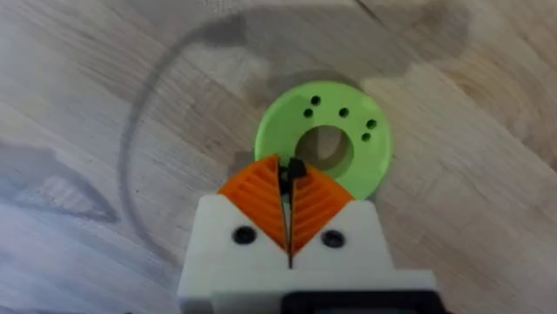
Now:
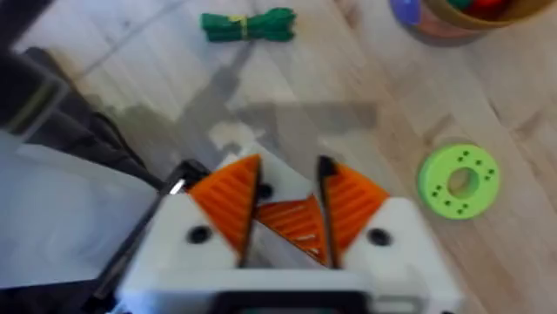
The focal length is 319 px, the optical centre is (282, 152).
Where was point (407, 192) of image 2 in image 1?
hidden
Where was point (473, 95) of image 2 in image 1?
out of view
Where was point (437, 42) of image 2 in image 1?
out of view
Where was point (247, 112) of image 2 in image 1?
out of view
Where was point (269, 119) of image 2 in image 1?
out of view
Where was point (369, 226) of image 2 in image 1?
on the gripper
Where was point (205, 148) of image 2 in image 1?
out of view
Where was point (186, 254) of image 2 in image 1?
on the gripper
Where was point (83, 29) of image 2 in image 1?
out of view
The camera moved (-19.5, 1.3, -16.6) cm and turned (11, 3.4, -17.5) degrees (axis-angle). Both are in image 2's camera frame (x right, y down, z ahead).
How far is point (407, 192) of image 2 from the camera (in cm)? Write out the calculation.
Same point in image 1: hidden, so can't triangulate
Depth by eye: about 38.4 cm
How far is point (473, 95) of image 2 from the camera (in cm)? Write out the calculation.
Same point in image 1: out of view, so can't triangulate
Depth by eye: about 37.0 cm
